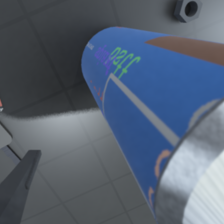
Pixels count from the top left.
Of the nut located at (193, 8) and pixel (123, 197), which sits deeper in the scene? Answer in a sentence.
Of the nut located at (193, 8) and pixel (123, 197), the one with the larger depth is pixel (123, 197).
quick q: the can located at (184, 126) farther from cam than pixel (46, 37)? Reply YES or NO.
NO
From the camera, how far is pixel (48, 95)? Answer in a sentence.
The camera is separated from pixel (48, 95) by 159 millimeters.
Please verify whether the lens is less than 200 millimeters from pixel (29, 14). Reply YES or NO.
YES
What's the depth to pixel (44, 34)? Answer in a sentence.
Pixel (44, 34) lies at roughly 139 millimeters from the camera.
